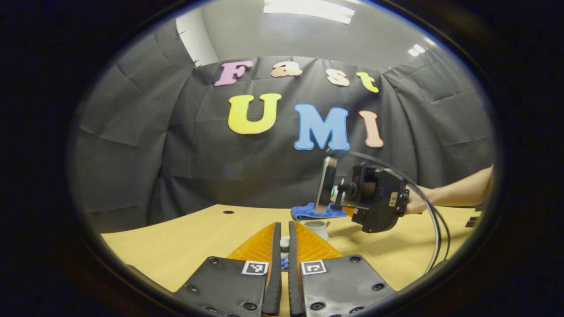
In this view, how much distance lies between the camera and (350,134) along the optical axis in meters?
0.843

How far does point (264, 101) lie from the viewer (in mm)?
827

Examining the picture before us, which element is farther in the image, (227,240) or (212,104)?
(212,104)

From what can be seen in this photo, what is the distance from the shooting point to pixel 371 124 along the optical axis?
2.819ft

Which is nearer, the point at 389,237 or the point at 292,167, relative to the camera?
the point at 389,237

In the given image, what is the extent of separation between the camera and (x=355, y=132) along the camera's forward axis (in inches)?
33.31

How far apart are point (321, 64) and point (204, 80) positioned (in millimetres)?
993

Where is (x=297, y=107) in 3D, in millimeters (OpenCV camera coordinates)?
(77, -381, 832)

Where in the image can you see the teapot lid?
[285, 242]

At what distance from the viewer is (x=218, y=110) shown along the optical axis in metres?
0.785

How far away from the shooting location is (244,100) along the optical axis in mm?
818

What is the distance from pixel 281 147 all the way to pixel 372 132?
657mm

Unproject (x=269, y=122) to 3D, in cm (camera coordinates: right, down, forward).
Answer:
(-9.3, -26.1, 80.8)

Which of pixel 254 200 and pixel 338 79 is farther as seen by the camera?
pixel 338 79

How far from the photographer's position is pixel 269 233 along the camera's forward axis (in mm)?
108

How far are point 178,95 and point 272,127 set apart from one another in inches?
31.48

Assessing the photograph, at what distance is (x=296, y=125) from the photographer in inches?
32.30

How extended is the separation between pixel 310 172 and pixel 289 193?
0.182 m
